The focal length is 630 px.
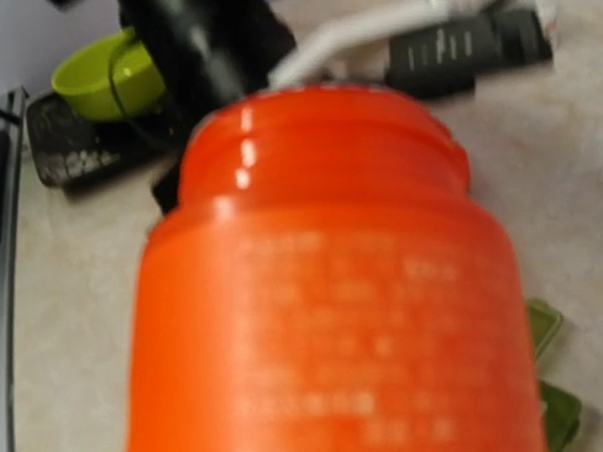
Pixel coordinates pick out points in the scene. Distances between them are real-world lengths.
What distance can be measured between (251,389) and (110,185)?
46.7 cm

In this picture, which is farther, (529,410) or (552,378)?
(552,378)

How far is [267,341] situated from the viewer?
0.194 feet

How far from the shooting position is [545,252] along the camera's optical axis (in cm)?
33.7

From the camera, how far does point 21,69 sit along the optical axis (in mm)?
708

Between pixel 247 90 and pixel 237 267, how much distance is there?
17.7 cm

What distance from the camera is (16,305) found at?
413mm

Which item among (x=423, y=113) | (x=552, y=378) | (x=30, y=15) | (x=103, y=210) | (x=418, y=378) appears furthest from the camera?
(x=30, y=15)

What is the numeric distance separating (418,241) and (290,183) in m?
0.015

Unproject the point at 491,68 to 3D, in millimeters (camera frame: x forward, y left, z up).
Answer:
(188, -59, 49)

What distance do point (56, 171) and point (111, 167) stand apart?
54 millimetres

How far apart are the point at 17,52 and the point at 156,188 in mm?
573

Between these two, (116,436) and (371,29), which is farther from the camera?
(116,436)

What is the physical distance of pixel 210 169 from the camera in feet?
0.257

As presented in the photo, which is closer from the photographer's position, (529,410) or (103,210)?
(529,410)

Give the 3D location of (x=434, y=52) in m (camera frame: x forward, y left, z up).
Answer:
(0.196, -0.043, 0.056)

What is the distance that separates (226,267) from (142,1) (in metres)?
0.220

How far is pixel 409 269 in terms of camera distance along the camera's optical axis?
62mm

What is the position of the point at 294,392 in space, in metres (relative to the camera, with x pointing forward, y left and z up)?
(0.056, 0.001, -0.015)

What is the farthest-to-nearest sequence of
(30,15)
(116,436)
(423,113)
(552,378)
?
(30,15) → (116,436) → (552,378) → (423,113)

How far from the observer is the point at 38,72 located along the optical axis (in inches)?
28.25

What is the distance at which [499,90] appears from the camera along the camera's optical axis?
466 millimetres

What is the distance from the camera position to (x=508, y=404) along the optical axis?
6.1cm
